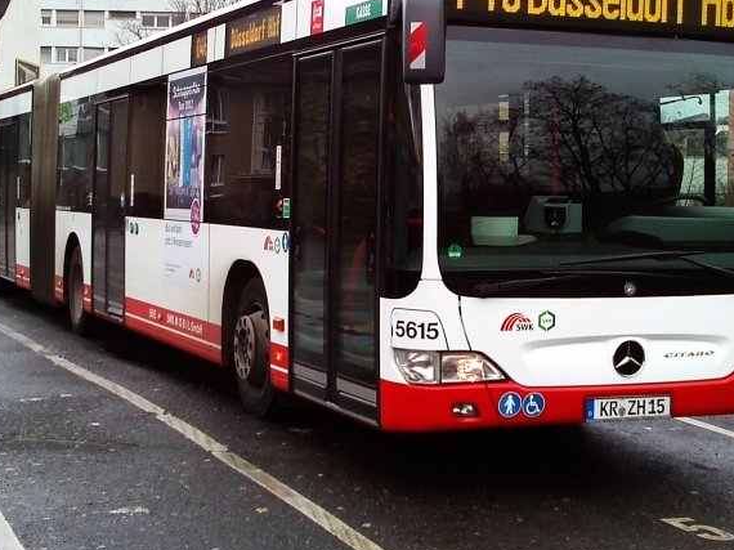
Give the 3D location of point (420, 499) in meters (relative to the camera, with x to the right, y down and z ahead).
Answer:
(0.28, 1.17, 6.66)

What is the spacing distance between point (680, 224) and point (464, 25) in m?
1.55

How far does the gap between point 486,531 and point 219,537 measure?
4.12 feet

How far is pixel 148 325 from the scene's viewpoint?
11.0 metres

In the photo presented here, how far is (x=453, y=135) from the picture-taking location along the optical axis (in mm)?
6242

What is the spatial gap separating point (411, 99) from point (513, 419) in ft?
5.43

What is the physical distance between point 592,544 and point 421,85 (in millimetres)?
2306

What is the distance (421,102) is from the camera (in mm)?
6223

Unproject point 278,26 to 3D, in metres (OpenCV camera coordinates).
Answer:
(-0.57, -1.62, 8.14)

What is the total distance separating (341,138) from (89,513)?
2391mm

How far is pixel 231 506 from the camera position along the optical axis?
6.36 meters

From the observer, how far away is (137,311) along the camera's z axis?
448 inches

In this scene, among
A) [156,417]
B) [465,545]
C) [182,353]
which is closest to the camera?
[465,545]

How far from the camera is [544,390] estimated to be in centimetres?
632

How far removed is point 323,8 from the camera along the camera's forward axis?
743 centimetres

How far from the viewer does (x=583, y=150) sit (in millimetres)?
6385

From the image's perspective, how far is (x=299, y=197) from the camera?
7.59 metres

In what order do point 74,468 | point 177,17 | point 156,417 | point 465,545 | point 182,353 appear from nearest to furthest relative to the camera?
1. point 465,545
2. point 74,468
3. point 156,417
4. point 182,353
5. point 177,17

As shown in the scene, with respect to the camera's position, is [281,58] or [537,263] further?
[281,58]

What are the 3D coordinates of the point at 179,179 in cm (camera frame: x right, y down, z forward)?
(-151, -77, 1009)

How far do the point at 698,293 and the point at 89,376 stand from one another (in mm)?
5778

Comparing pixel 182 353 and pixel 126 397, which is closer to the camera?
pixel 126 397

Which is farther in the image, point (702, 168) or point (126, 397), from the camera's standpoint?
point (126, 397)
